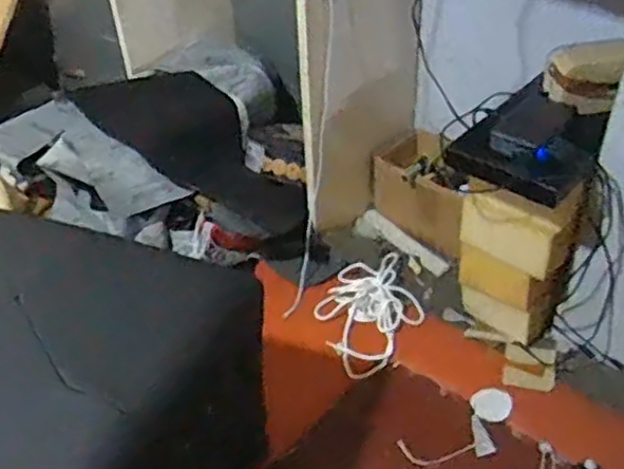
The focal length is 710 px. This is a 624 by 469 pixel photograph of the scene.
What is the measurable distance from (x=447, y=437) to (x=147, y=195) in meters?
0.646

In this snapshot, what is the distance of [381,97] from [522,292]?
1.553 ft

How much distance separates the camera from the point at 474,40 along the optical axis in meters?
1.237

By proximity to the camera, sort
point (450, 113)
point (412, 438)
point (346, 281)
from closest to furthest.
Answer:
1. point (412, 438)
2. point (450, 113)
3. point (346, 281)

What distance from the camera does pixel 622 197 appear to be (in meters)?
0.968

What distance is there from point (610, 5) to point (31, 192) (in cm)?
110.2

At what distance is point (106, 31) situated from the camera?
1.491 m

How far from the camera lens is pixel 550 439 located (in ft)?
3.374

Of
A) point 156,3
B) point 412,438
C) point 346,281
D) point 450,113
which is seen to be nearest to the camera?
point 412,438

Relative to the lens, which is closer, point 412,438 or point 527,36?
point 412,438

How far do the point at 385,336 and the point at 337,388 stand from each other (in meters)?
0.119

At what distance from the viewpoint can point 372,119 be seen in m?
1.359

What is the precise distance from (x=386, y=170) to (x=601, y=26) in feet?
1.415

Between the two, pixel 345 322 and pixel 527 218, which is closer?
pixel 527 218

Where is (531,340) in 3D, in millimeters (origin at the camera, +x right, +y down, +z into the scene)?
(370, 179, 1171)

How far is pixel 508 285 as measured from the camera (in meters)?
1.130

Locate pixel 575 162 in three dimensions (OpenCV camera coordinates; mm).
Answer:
(360, -98, 962)

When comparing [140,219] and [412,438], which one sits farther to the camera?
[140,219]

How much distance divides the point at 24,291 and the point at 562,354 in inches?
34.08

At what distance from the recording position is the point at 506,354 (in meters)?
1.173

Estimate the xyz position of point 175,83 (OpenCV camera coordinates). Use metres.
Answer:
(-0.267, -0.294, 1.424)

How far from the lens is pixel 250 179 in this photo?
54.33 inches

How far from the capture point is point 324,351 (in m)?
1.158
